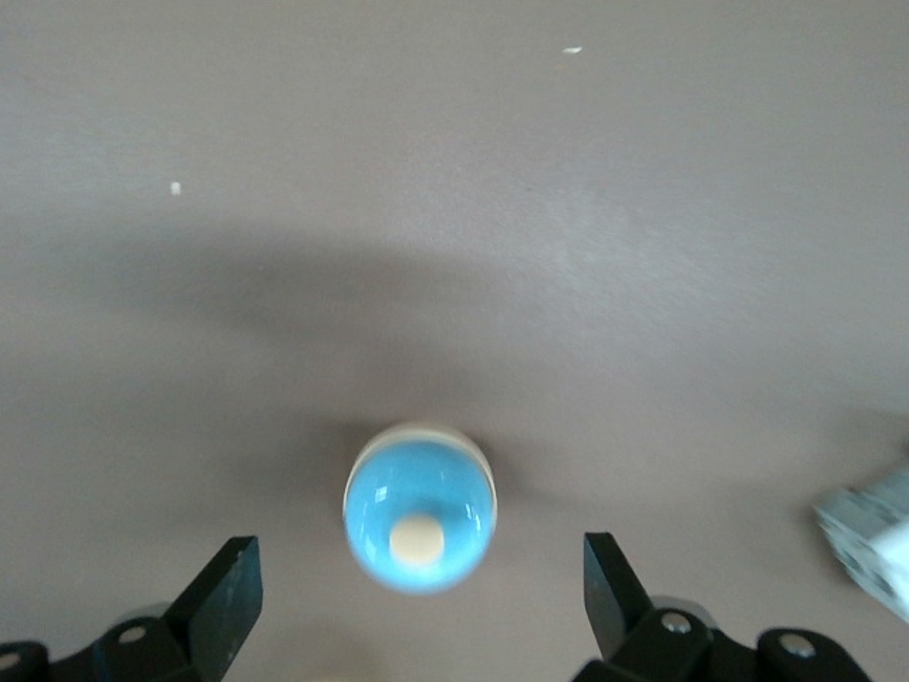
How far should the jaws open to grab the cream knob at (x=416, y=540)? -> Approximately 0.7 in
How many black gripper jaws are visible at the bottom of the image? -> Two
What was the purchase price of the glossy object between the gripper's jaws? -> The photograph does not show what it cost.
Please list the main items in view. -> A glossy blue and cream rounded object, a pale patterned box-like object, and two black gripper jaws
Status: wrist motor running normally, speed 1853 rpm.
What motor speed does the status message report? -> 1853 rpm
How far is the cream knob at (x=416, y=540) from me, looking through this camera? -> Approximately 7.4 in
